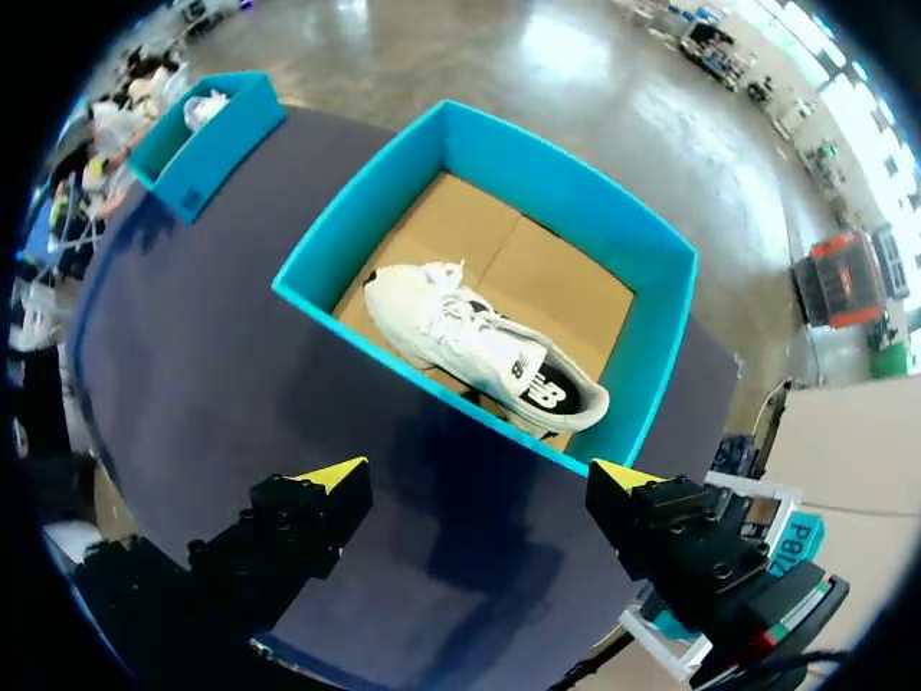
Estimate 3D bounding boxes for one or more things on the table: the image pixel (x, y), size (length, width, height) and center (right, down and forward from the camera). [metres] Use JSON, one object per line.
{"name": "large teal box", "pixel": [541, 180], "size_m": [0.387, 0.311, 0.133], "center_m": [0.055, -0.077, 0.332]}

